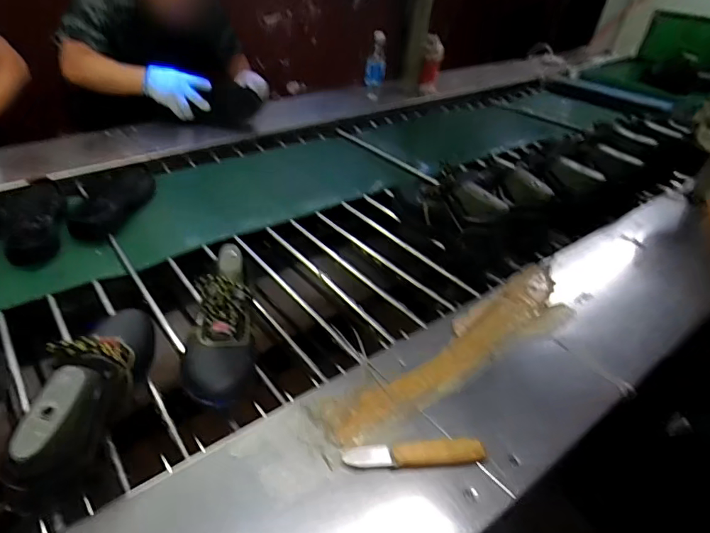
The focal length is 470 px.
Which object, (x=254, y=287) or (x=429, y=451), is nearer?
(x=429, y=451)

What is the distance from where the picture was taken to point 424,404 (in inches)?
24.63

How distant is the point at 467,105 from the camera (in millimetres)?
1762

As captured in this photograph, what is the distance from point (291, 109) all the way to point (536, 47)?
139.0 centimetres

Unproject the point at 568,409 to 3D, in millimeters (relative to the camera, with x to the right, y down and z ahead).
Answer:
(262, 178, 627)

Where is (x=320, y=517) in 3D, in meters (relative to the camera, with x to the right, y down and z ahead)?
(-0.037, 0.259, 0.491)

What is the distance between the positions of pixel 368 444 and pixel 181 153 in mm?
929

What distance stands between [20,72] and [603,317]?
143.7 centimetres

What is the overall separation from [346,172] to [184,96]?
0.512 m

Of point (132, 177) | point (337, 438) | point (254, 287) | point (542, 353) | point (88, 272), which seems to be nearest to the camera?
point (337, 438)

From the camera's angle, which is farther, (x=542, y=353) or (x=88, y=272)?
(x=88, y=272)

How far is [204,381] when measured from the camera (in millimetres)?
580

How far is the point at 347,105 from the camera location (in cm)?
155.9

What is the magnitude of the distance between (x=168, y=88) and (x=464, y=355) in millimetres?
1071

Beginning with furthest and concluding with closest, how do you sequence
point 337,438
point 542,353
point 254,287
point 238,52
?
point 238,52, point 254,287, point 542,353, point 337,438

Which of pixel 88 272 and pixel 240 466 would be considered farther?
pixel 88 272

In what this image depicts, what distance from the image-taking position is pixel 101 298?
75.4 centimetres

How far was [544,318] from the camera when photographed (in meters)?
0.784

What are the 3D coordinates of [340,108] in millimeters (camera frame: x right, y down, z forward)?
(-53, -519, 1553)

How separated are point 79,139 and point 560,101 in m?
1.660

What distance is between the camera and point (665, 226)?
1078 mm

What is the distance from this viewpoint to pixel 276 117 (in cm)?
149.6

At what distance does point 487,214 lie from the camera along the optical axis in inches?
35.19
